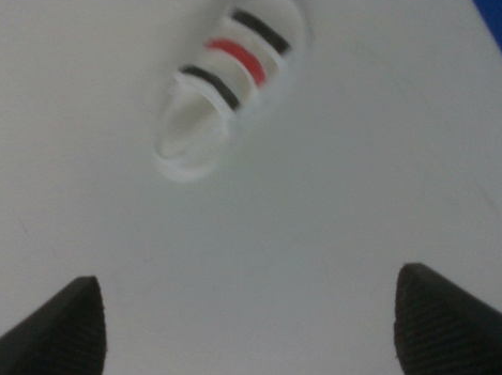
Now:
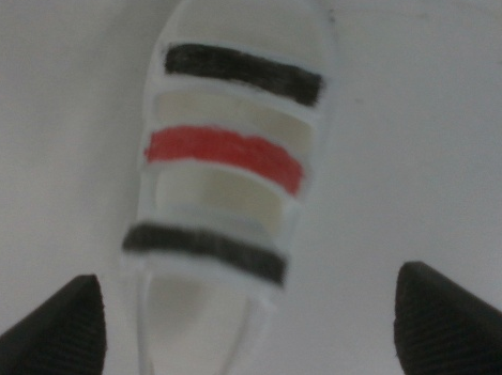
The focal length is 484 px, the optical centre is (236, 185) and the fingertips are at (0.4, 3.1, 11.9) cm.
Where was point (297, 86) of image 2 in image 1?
[278, 42]
